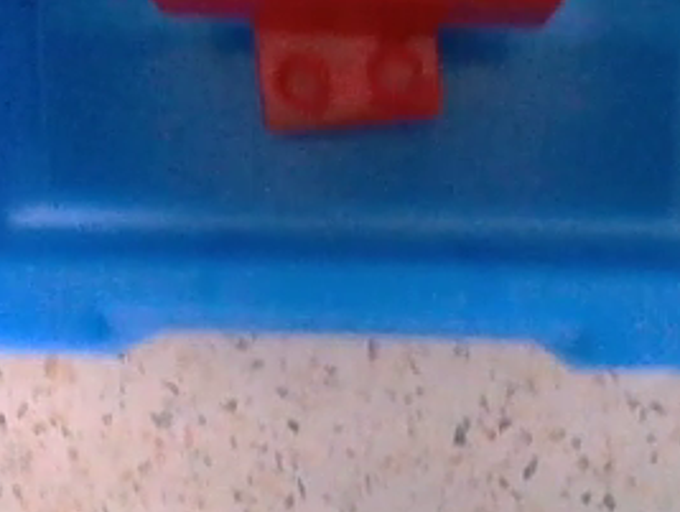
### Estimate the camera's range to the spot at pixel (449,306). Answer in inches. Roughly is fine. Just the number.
6

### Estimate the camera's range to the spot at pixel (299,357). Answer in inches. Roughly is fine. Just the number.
8

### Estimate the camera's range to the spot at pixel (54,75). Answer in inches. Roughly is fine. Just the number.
8

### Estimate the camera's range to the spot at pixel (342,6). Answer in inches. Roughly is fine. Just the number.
6

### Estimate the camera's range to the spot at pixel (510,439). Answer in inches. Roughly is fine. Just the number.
8

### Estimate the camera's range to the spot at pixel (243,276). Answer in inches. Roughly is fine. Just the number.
6

